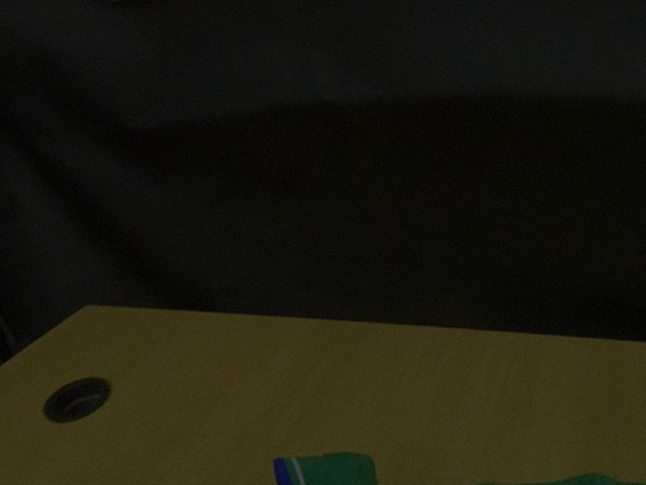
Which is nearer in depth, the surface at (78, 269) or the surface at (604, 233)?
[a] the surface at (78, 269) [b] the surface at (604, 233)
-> [b]
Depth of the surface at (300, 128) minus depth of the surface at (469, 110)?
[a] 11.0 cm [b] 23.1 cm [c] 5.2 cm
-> [c]
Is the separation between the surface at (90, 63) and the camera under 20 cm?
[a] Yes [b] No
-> [b]
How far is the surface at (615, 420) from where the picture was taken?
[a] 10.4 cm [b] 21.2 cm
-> [b]
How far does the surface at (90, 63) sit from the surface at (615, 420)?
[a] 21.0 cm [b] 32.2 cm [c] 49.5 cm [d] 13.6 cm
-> [c]
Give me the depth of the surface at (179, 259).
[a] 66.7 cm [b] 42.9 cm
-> [b]
